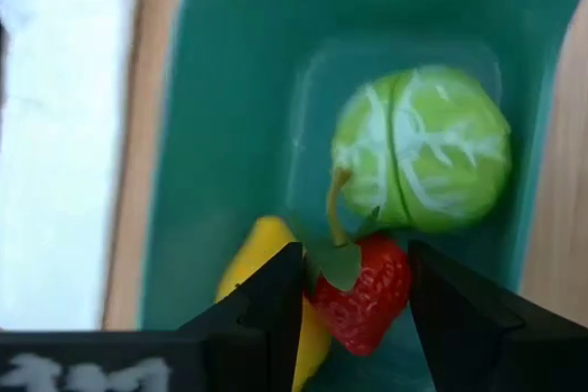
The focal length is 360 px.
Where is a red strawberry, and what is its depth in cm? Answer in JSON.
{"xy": [358, 311], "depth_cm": 9.4}
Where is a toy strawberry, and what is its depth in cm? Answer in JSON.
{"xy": [358, 289], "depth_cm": 9.3}
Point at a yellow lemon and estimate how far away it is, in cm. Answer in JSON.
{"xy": [269, 236], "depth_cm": 12.9}
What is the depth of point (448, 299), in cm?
7.5
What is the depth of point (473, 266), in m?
0.125
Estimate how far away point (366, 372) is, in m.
0.139
